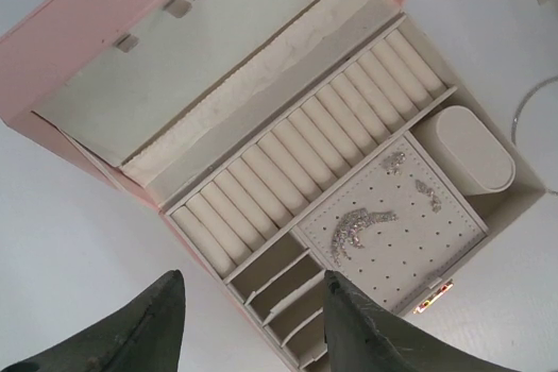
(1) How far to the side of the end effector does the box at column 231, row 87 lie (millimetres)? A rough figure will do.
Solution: 14 mm left, approximately.
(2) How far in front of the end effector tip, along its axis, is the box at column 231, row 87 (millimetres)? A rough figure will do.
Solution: 163 mm in the pointing direction.
